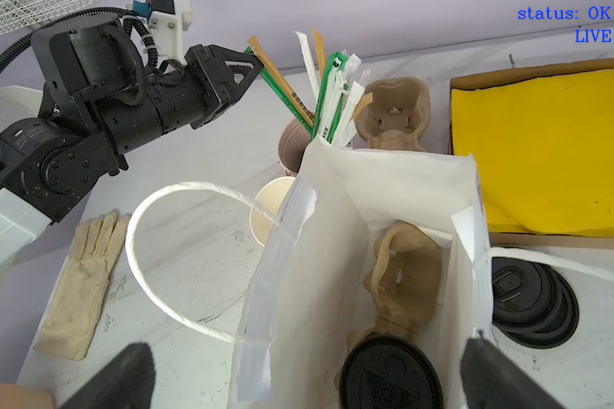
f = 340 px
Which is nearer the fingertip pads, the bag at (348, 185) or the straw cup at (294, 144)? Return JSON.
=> {"value": "bag"}
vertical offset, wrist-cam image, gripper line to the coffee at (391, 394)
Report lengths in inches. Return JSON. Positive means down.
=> {"down_in": 8.2}
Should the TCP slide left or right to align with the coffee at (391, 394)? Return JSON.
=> {"value": "right"}
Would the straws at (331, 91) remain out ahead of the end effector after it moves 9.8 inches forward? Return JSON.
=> {"value": true}
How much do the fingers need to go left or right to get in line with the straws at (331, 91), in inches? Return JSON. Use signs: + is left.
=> {"left_in": -1.4}
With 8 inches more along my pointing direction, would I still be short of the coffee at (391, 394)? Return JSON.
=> {"value": false}
